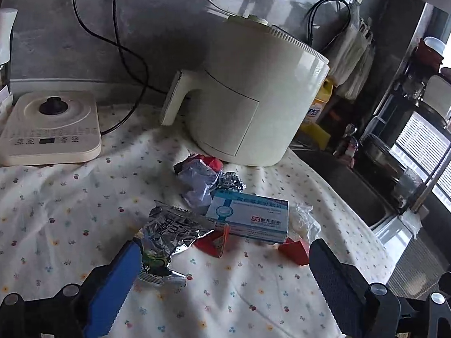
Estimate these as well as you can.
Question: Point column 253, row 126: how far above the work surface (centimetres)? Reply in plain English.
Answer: Measured up from the work surface, point column 253, row 126 is at 8.6 centimetres.

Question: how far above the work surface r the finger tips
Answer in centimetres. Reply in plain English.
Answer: To bring its tips level with the work surface, the hand must descend 12.1 centimetres.

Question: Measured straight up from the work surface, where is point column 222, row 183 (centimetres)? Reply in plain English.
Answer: Relative to the work surface, the height of point column 222, row 183 is 2.7 centimetres.

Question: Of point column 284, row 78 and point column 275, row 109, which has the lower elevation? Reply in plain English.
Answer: Of point column 284, row 78 and point column 275, row 109, point column 275, row 109 is lower.

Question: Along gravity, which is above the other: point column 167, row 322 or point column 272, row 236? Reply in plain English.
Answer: The one that's higher is point column 272, row 236.

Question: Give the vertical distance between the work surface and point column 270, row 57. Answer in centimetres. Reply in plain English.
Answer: Relative to the work surface, the height of point column 270, row 57 is 20.3 centimetres.

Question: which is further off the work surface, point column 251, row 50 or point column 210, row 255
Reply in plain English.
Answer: The one that's higher is point column 251, row 50.

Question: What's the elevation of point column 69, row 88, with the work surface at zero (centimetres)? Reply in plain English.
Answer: Point column 69, row 88 is 2.8 centimetres above the work surface.

